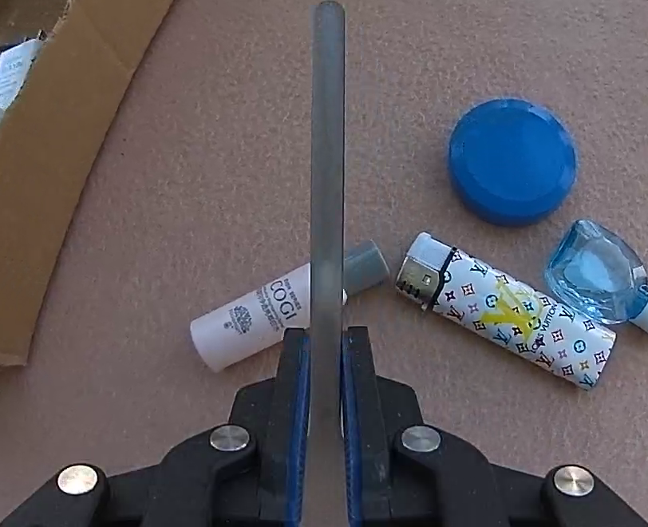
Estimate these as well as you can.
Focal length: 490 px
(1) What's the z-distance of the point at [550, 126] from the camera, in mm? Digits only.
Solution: 169
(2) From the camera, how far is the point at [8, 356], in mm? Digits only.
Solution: 182
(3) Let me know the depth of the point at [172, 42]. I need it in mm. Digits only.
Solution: 230
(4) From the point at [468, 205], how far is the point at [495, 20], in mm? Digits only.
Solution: 99
